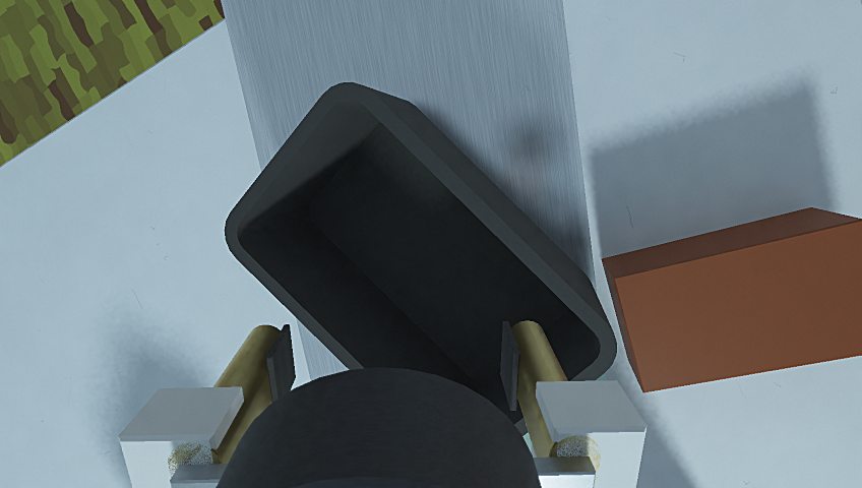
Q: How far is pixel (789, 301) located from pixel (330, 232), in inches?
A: 10.4
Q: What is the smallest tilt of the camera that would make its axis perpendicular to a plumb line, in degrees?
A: 73
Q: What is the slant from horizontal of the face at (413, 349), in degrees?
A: 90
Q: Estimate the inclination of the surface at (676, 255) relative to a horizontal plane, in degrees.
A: 90
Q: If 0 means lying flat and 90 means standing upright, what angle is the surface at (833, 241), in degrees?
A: 0
